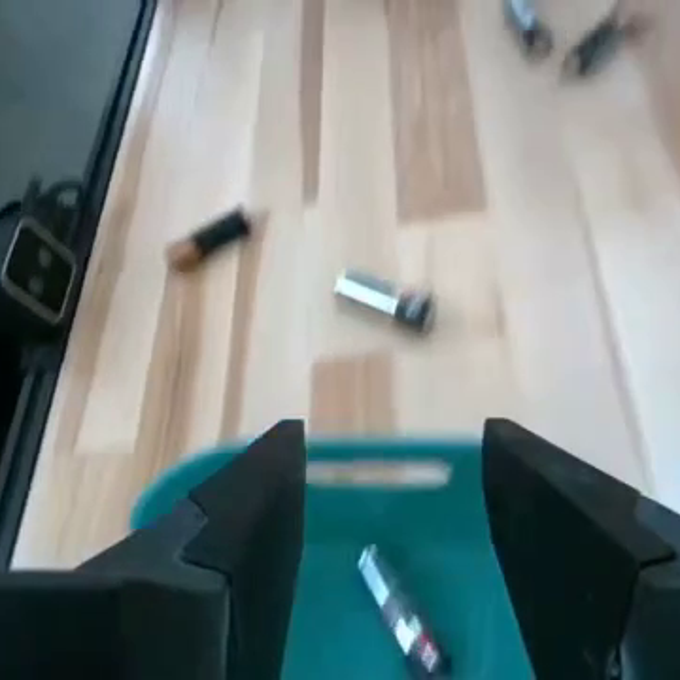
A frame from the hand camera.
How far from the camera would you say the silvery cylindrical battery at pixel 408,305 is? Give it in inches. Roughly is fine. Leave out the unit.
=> 11
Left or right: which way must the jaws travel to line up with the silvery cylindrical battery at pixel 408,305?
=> right
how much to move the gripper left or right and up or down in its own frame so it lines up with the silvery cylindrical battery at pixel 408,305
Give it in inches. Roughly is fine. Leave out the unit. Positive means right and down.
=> [1, 1]
